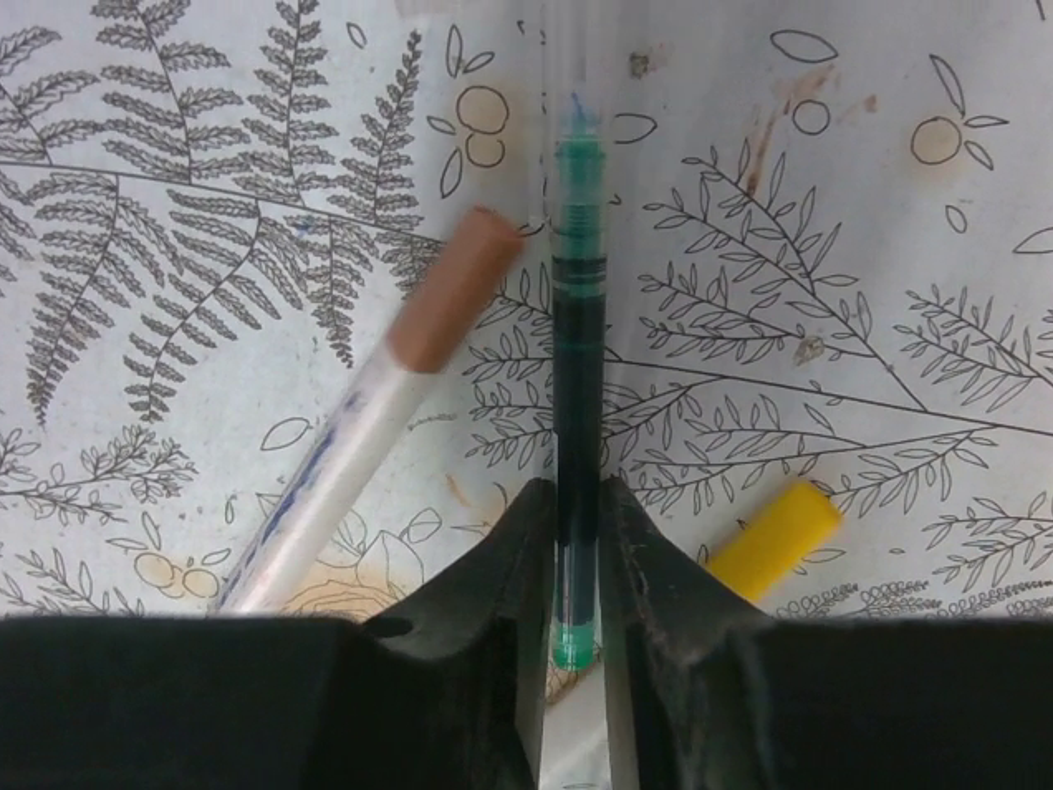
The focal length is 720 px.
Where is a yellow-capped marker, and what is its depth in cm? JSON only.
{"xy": [793, 525], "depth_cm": 15.0}
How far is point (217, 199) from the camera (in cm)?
12.9
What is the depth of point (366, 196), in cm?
12.8
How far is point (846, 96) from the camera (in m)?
0.121
